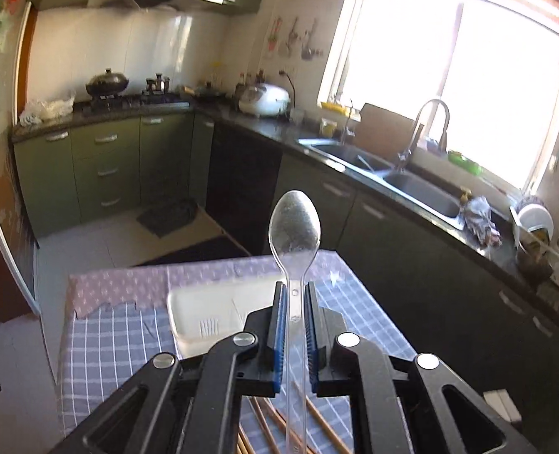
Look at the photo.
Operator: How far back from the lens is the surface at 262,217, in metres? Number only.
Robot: 1.373
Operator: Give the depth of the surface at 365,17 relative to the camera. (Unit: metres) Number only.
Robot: 1.199
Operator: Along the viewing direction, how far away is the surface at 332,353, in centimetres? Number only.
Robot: 7.6
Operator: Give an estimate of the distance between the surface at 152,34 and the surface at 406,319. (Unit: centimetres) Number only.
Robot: 249.6
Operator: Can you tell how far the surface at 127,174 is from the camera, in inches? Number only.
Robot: 58.7
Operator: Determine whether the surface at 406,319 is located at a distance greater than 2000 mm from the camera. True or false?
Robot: false
